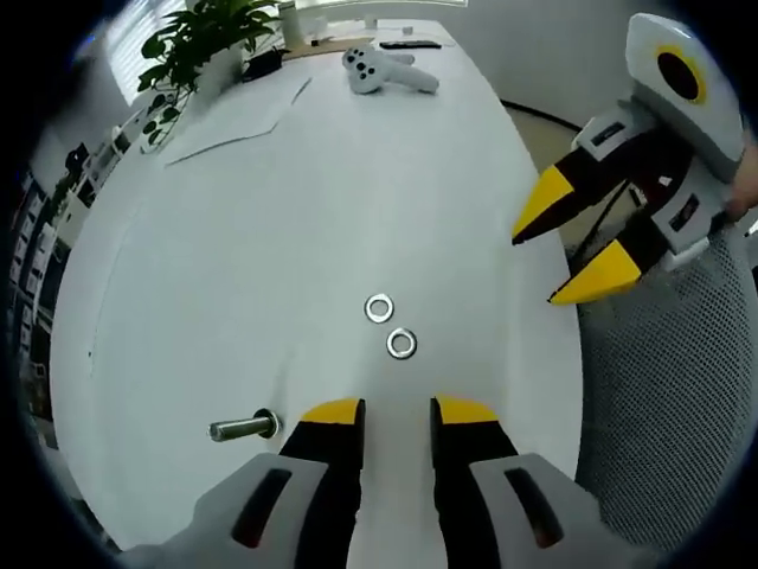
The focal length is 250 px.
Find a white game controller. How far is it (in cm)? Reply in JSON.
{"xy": [361, 83], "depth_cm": 27.2}
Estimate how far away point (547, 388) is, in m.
0.142
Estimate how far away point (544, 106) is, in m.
1.479
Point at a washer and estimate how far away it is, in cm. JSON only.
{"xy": [400, 332], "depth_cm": 16.1}
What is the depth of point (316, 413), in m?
0.087
